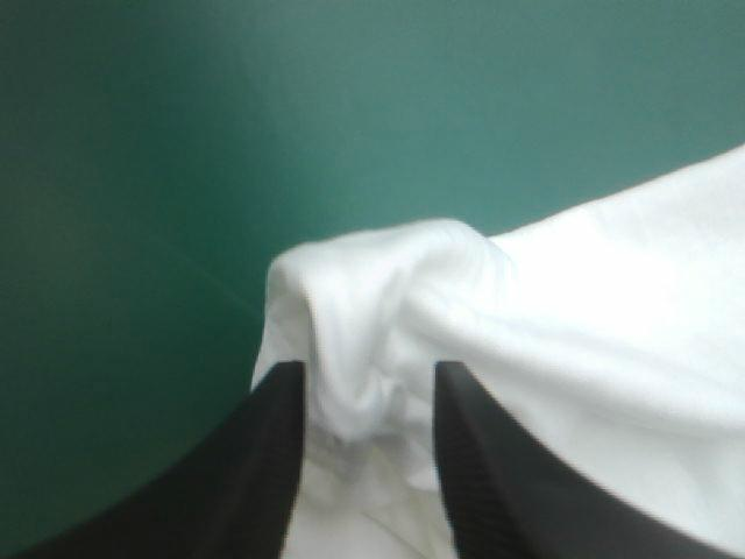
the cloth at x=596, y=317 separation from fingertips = 3.4 inches
